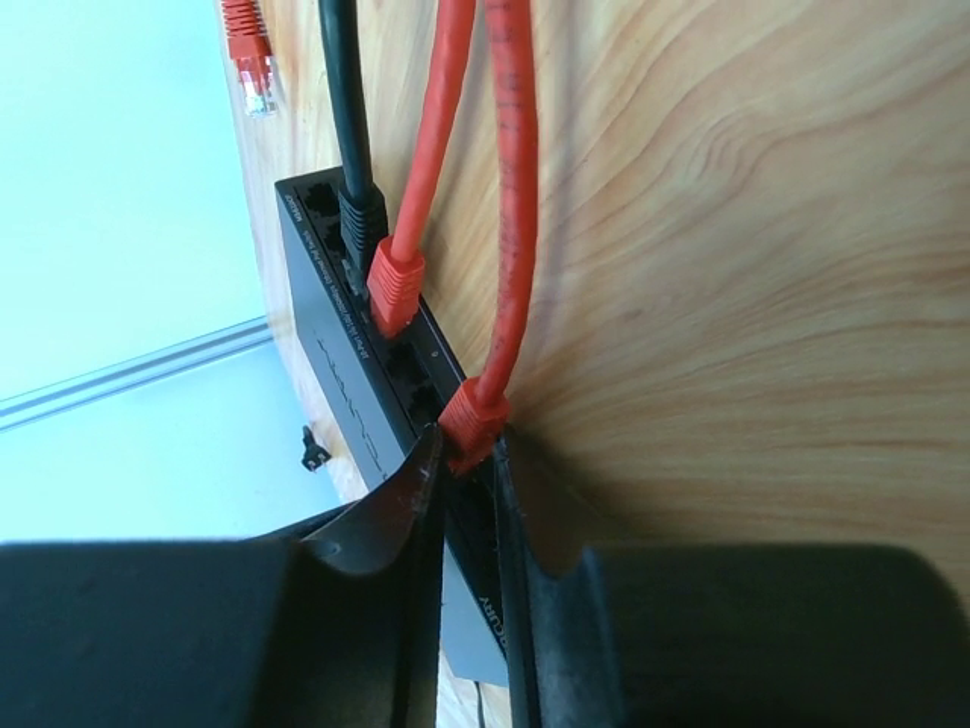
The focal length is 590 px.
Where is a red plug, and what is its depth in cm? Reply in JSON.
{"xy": [250, 53], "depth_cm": 22.3}
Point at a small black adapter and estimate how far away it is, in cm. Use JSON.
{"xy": [385, 387], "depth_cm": 15.9}
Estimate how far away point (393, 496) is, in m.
0.096
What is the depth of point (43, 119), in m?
0.346
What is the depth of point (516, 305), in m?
0.104
